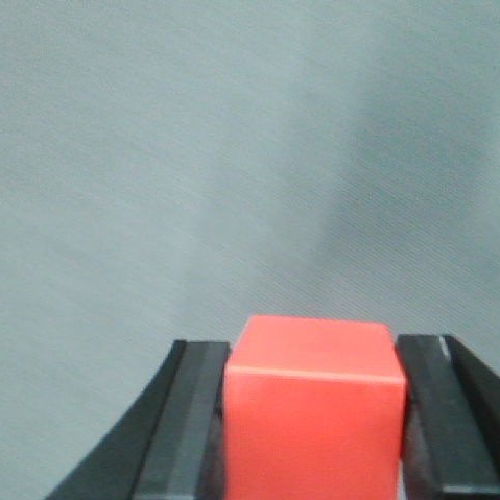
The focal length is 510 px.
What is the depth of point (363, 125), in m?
0.236
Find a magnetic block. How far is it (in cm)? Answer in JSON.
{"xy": [313, 402], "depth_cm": 9.7}
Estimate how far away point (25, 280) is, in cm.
22.3
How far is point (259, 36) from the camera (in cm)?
23.7
